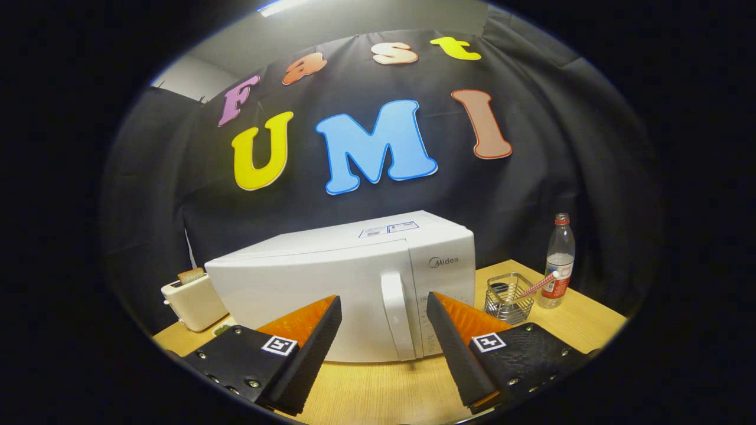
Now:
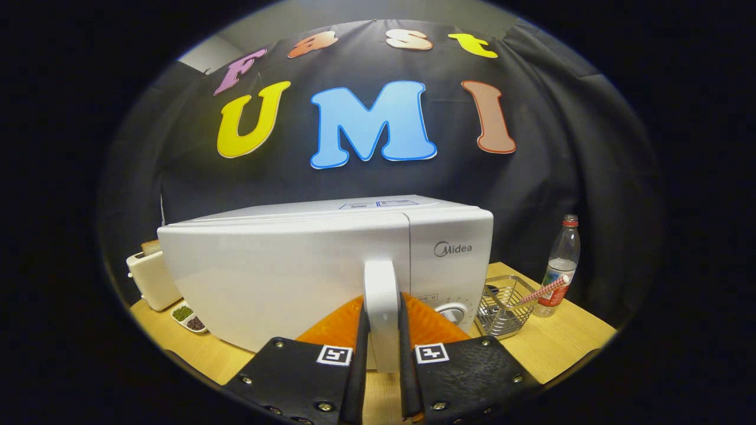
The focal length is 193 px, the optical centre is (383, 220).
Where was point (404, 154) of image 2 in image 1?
[409, 173]
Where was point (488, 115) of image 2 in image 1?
[481, 122]
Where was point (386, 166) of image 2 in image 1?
[394, 186]
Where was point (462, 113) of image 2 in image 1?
[456, 124]
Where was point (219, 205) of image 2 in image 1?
[246, 232]
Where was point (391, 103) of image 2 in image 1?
[390, 125]
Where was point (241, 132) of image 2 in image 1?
[256, 165]
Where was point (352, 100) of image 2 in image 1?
[354, 126]
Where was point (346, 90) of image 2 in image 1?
[346, 116]
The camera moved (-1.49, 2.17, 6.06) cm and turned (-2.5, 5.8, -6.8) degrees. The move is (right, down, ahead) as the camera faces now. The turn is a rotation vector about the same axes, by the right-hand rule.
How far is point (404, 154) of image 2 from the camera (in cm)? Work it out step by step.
Same point in image 1: (409, 173)
Lens distortion: too large to triangulate
Depth by eye ≈ 45.6 cm
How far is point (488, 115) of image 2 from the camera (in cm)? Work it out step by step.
Same point in image 1: (481, 122)
Lens distortion: too large to triangulate
Depth by eye ≈ 42.7 cm
